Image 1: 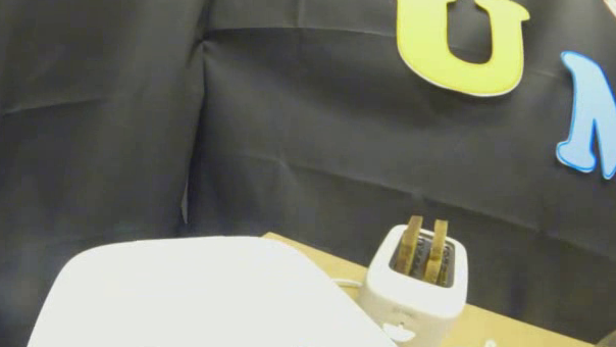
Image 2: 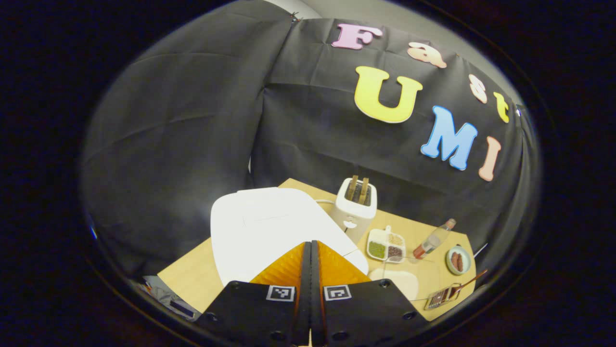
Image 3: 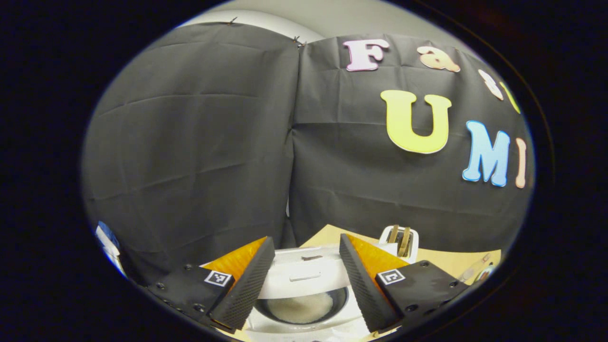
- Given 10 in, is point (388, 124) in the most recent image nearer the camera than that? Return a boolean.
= False
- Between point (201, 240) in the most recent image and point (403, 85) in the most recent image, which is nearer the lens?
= point (403, 85) in the most recent image
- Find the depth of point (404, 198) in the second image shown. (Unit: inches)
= 30.6
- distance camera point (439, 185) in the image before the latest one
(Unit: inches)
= 25.9
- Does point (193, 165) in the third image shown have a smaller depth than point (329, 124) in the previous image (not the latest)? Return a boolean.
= True
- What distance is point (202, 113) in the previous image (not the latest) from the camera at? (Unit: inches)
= 21.5
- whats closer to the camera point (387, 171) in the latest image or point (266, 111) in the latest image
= point (387, 171) in the latest image
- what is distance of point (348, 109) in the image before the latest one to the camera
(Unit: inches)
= 27.6
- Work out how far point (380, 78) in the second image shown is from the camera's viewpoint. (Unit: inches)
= 22.8
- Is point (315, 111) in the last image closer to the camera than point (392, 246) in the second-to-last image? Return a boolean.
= False
